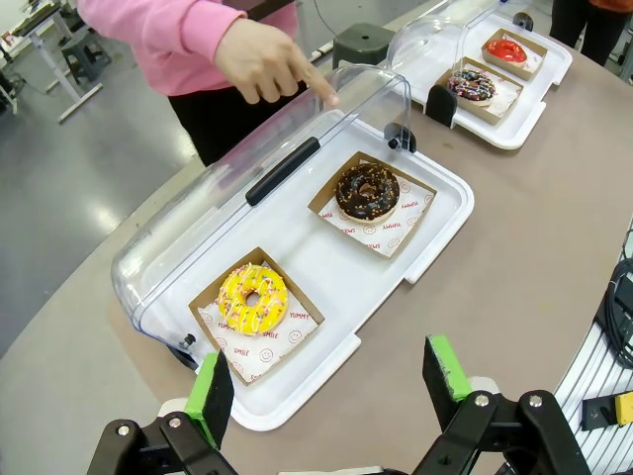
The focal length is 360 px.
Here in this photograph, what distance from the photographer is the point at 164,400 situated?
44.3 centimetres

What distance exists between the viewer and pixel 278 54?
1.123 feet

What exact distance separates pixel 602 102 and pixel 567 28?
0.807 meters

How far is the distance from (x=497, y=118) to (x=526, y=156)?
0.277 ft

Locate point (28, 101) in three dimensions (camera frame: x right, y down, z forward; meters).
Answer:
(-3.206, -1.567, 2.832)

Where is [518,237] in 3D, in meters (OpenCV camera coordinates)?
(0.305, -0.008, 0.480)

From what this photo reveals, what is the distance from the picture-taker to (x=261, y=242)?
0.529 m

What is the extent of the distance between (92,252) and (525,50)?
82.10 inches

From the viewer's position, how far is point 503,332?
42.5 cm

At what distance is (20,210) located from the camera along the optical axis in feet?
6.578

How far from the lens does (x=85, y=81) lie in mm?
2624

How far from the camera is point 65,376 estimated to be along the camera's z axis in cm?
138.2

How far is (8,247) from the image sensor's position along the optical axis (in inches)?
72.84

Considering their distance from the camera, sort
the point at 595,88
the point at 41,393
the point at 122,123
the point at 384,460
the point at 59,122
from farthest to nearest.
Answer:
the point at 59,122
the point at 122,123
the point at 41,393
the point at 595,88
the point at 384,460

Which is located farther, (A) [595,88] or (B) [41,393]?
(B) [41,393]

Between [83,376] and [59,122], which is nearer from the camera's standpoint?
[83,376]

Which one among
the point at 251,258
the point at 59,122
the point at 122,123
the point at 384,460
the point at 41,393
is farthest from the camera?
the point at 59,122

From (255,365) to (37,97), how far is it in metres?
4.149

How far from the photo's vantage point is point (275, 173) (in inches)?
13.26

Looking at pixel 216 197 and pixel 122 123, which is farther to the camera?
pixel 122 123

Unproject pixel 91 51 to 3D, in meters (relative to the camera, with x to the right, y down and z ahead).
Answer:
(-2.263, -1.917, 2.744)

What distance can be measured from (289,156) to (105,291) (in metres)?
1.630

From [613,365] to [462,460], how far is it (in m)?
0.702
